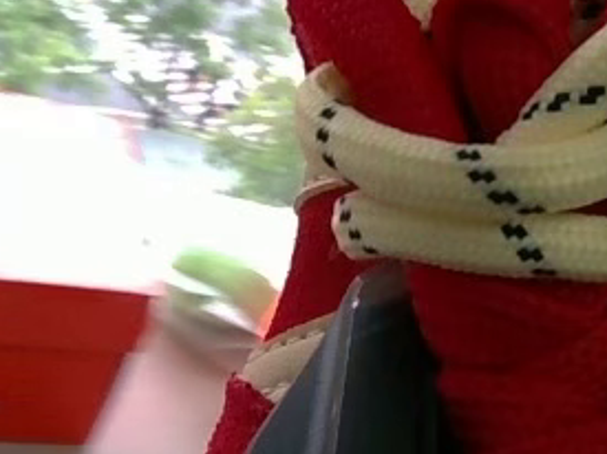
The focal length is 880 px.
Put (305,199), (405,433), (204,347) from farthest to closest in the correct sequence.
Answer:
1. (204,347)
2. (305,199)
3. (405,433)

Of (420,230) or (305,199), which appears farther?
(305,199)

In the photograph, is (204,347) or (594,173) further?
(204,347)

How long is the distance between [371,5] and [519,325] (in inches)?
1.27

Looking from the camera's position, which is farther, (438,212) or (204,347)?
(204,347)

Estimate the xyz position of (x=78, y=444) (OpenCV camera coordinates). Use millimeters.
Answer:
(-95, 93, 392)

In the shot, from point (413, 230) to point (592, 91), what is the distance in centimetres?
1.8

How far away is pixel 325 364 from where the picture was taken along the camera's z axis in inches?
2.69

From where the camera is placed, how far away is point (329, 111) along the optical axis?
2.95 inches

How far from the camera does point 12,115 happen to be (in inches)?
17.78

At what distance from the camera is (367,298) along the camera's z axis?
0.242 feet

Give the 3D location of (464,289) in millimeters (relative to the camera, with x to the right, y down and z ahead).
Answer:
(13, 5, 67)

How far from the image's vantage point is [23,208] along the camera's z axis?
38.4 cm

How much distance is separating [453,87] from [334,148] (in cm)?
1.2

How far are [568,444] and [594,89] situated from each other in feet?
0.088

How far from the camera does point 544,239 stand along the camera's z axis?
64 millimetres

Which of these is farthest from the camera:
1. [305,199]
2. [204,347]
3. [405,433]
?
[204,347]

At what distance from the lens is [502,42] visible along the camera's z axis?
0.235 ft

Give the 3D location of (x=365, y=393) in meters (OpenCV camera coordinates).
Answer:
(0.005, 0.012, 0.063)

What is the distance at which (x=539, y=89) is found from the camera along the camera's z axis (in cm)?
6.8

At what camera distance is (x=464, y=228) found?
2.62 inches
